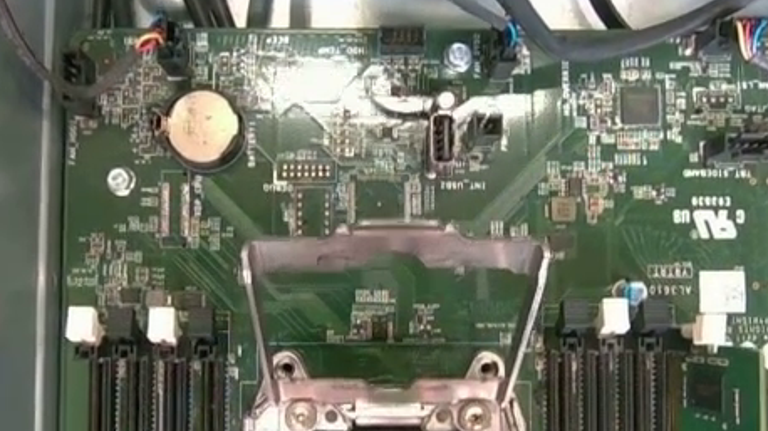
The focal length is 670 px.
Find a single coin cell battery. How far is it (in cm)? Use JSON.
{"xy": [200, 128], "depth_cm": 18.0}
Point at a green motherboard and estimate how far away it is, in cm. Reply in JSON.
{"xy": [337, 202], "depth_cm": 18.6}
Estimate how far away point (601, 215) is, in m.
0.186
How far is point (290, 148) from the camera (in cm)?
18.6
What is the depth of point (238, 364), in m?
0.183
